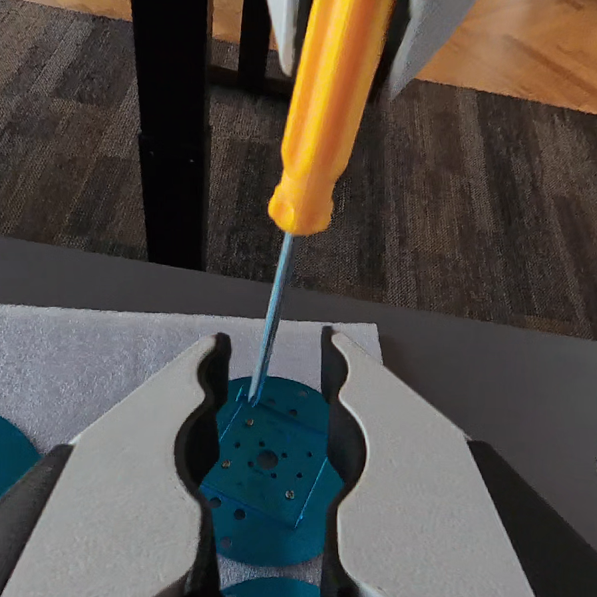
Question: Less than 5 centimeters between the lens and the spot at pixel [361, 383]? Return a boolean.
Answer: false

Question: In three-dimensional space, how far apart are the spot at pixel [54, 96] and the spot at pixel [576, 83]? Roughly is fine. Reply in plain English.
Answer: Straight-line distance, the spot at pixel [54, 96] to the spot at pixel [576, 83]: 178 centimeters.

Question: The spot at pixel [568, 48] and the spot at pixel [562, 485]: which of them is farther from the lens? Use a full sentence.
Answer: Between the spot at pixel [568, 48] and the spot at pixel [562, 485], the one lying at greater depth is the spot at pixel [568, 48].

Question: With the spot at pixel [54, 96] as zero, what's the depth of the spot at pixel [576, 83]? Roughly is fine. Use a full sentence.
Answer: Behind the spot at pixel [54, 96], at a greater camera distance, sits the spot at pixel [576, 83], by 59 centimeters.

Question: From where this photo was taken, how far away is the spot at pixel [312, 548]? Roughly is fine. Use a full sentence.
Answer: From where the picture was taken, the spot at pixel [312, 548] is about 18 centimeters away.

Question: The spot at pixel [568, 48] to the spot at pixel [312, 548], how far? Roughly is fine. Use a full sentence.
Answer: Between the spot at pixel [568, 48] and the spot at pixel [312, 548], the distance is 258 centimeters.

